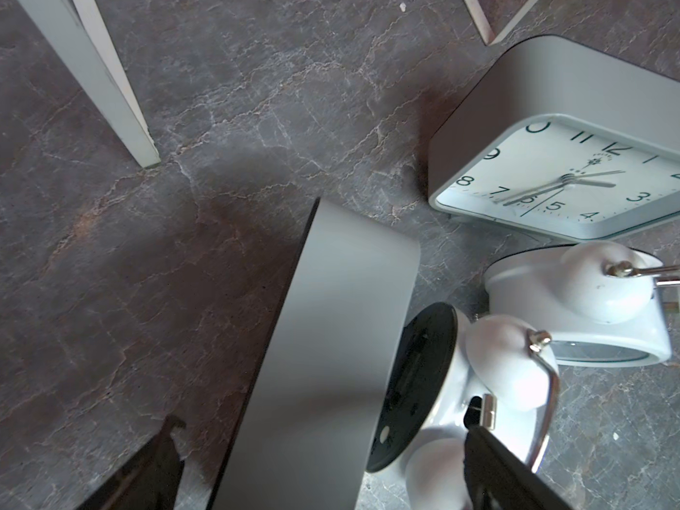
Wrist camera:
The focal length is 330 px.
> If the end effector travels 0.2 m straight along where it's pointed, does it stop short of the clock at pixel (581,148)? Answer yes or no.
no
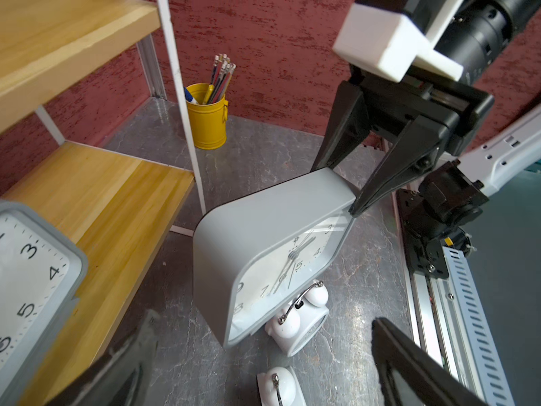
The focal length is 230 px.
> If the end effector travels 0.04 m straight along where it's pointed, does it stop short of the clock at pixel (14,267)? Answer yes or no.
yes
